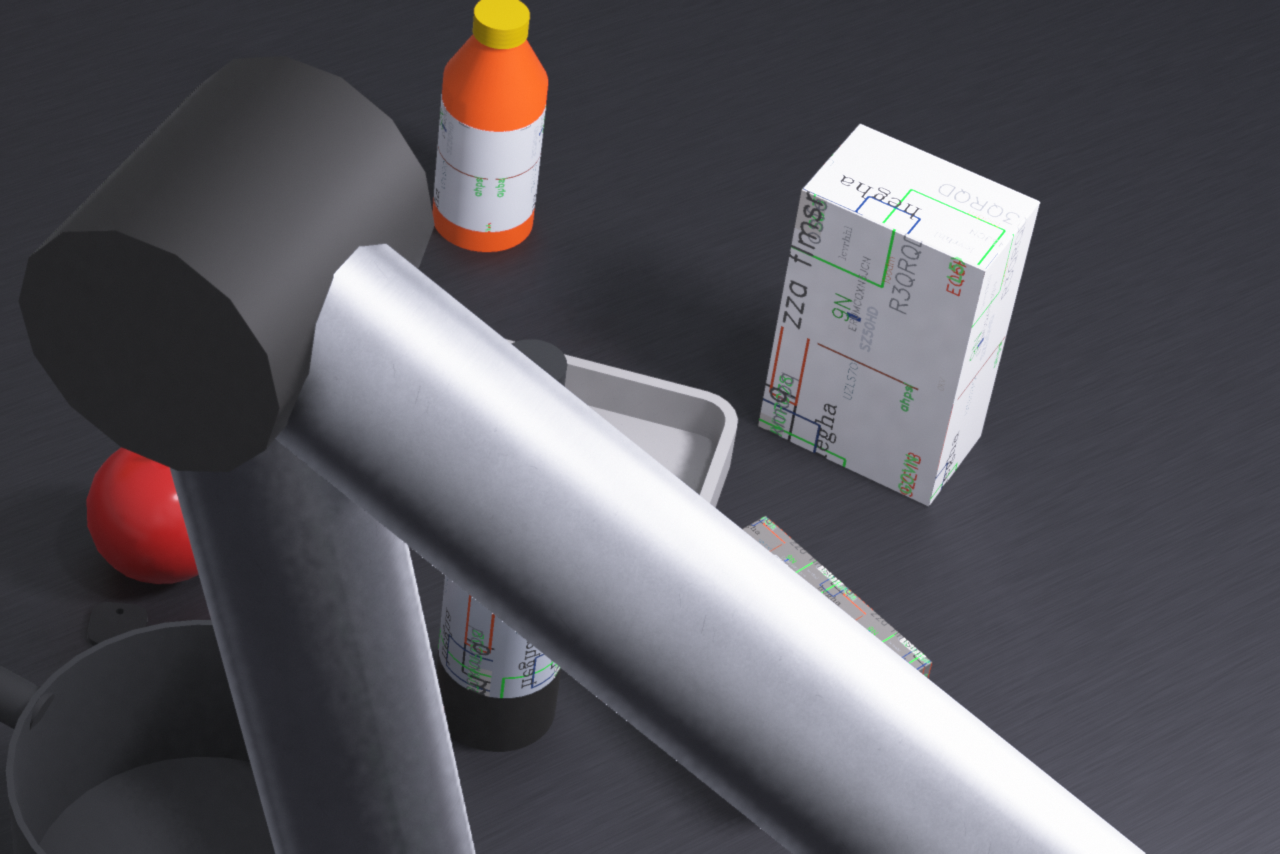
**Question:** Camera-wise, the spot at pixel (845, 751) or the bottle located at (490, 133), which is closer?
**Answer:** spot at pixel (845, 751)

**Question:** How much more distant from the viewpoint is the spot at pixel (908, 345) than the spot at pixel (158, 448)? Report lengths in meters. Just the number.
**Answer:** 0.70

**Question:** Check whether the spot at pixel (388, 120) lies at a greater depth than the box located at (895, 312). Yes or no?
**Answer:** No

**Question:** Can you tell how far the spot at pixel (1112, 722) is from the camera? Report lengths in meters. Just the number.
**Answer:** 1.59

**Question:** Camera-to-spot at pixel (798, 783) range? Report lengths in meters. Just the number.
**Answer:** 0.90

